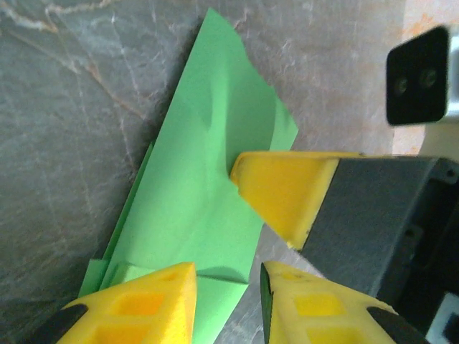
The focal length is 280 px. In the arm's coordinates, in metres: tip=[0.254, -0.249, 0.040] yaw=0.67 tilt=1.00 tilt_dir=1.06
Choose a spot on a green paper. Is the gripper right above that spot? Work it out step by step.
Green paper: at (188, 215)
Going straight down, the gripper lands at: (171, 257)
Gap right in the image ≈ 0.008 m
Gap up in the image ≈ 0.015 m
Image right, in the arm's axes = (cos(yaw), sin(yaw)) = (cos(0.67), sin(0.67)) = (0.784, 0.621)
Image up, in the arm's axes = (-sin(yaw), cos(yaw)) = (-0.621, 0.784)
Move = gap right · image right + gap up · image up = 0.008 · (0.784, 0.621) + 0.015 · (-0.621, 0.784) = (-0.003, 0.017) m
Target = tip + move = (0.254, -0.249) + (-0.003, 0.017) = (0.251, -0.232) m
Length of the move = √((-0.003)² + 0.017²) = 0.017 m
Lined up (within 0.02 m)? 0.017 < 0.02, so yes
